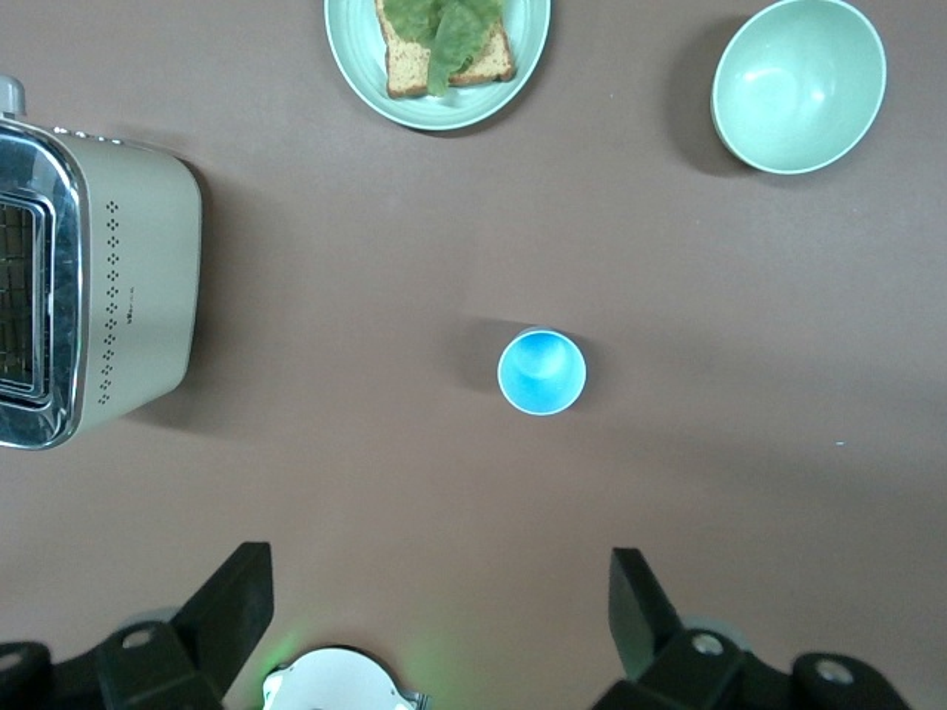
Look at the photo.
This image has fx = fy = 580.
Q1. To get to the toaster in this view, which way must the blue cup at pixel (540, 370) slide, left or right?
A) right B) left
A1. B

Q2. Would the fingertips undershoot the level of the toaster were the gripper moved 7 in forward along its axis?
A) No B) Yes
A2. B

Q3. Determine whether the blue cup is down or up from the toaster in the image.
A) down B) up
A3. A

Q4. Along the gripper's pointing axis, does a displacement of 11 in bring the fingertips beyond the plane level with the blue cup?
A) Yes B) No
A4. B

